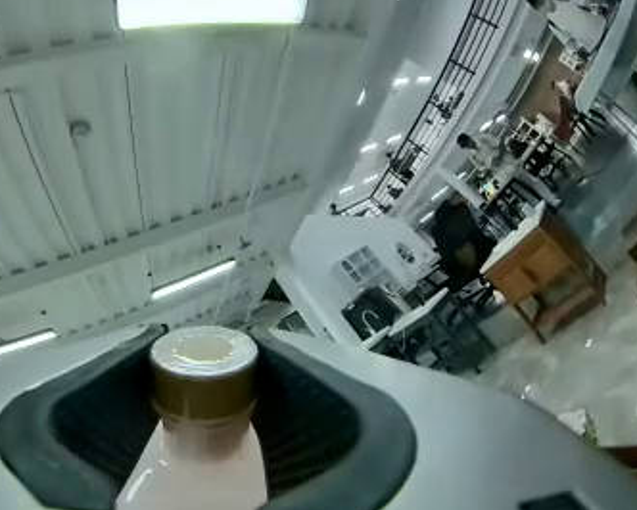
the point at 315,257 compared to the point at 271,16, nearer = point at 271,16
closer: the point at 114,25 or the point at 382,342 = point at 114,25
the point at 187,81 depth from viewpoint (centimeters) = 158
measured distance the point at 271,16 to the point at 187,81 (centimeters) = 73
